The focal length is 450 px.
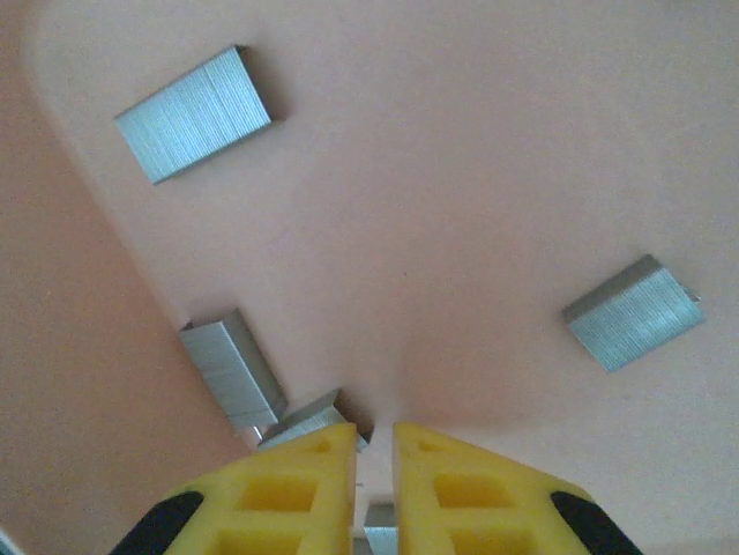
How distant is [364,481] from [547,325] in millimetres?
59

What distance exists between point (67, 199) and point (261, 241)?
0.036m

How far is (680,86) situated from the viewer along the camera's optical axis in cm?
6.4

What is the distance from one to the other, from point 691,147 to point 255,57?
69 mm

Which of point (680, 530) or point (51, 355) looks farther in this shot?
point (680, 530)

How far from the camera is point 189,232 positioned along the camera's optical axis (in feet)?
0.291

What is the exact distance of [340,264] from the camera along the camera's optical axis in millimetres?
86

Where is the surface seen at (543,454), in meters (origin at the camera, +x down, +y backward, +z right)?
(0.038, -0.095, 0.036)

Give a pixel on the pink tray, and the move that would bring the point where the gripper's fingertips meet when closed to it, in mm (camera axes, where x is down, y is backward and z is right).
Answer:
[497,149], offset (-55, 21, 19)

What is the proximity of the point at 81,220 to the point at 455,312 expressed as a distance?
7.3 centimetres

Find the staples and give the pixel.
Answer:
(381, 540)

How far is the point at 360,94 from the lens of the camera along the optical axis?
0.072 m

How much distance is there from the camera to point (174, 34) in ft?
0.243

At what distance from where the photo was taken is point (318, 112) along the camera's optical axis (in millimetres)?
75

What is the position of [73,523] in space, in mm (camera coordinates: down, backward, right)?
(40, -72, -48)

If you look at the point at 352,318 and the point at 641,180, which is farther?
the point at 352,318

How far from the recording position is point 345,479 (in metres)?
0.069

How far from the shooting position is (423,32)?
67 mm
